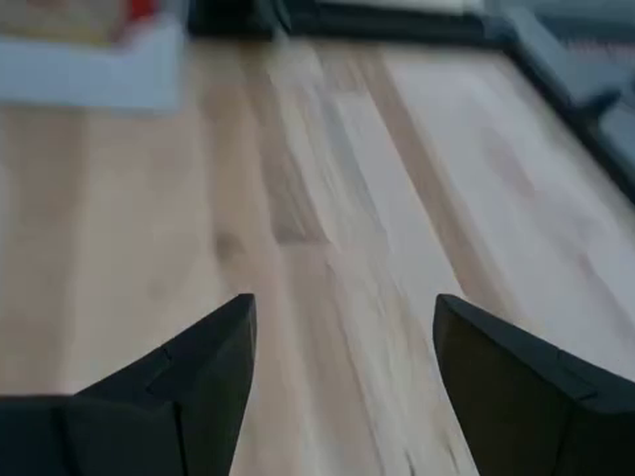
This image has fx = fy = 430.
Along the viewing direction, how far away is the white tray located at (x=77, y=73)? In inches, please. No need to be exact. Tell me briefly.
Looks like 13in.
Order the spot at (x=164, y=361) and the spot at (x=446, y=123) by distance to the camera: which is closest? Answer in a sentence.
The spot at (x=164, y=361) is closest.
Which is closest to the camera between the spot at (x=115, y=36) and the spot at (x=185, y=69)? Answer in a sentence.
The spot at (x=115, y=36) is in front.
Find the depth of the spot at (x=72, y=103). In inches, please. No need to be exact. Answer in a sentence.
The depth is 14in.
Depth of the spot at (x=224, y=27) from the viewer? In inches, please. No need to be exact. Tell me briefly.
Roughly 17in from the viewpoint.
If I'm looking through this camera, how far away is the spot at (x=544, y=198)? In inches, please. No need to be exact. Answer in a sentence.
The spot at (x=544, y=198) sits about 16in away.
